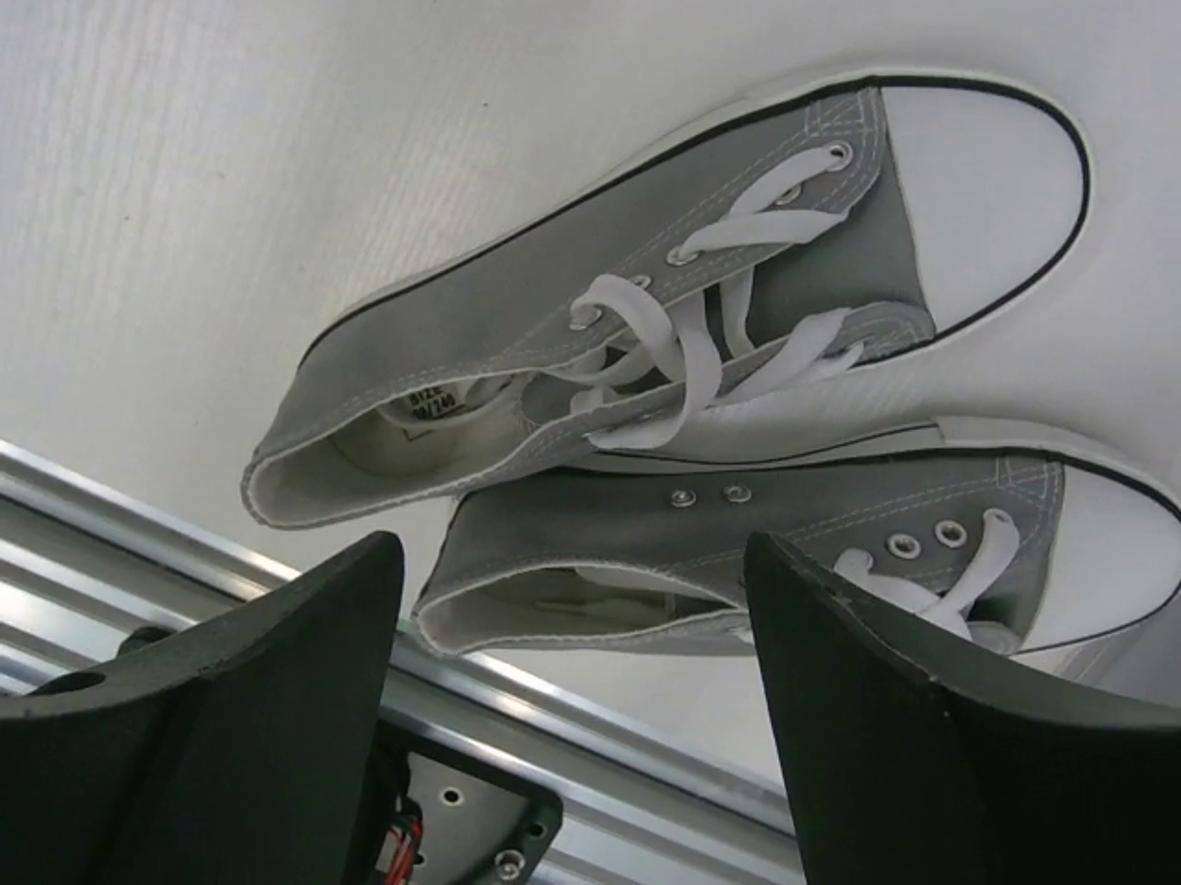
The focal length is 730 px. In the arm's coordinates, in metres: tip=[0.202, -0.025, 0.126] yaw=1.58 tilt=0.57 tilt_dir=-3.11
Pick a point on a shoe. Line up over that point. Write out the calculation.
Shoe: at (818, 231)
Going straight down, the gripper lands at: (576, 467)
Offset right in the image ≈ 0.063 m
Offset up in the image ≈ 0.063 m
Image right, in the arm's axes = (cos(yaw), sin(yaw)) = (cos(1.58), sin(1.58)) = (-0.009, 1.000)
Image up, in the arm's axes = (-sin(yaw), cos(yaw)) = (-1.000, -0.009)
Move = offset right * image right + offset up * image up = 0.063 * (-0.009, 1.000) + 0.063 * (-1.000, -0.009) = (-0.064, 0.062) m
Goal = tip + move = (0.202, -0.025) + (-0.064, 0.062) = (0.138, 0.037) m
Length of the move = sqrt((-0.064)^2 + 0.062^2) = 0.089 m
Lined up before the move (within 0.02 m)? 0.089 >= 0.02, so no
